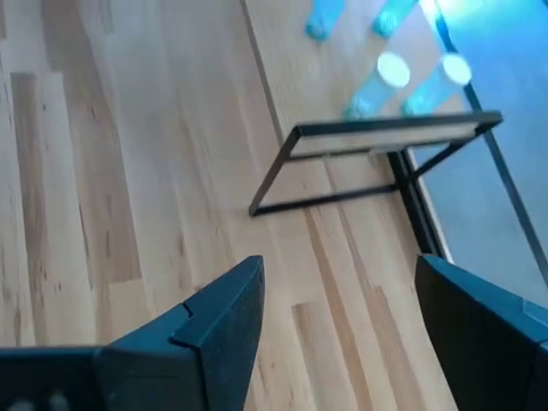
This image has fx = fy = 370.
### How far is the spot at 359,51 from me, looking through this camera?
32.8 centimeters

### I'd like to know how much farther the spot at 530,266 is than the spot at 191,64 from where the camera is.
114.5 centimeters

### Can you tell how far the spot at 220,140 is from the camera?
42.8 centimeters

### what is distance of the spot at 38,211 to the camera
35.7 centimeters

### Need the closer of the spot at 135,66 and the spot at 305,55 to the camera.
the spot at 305,55

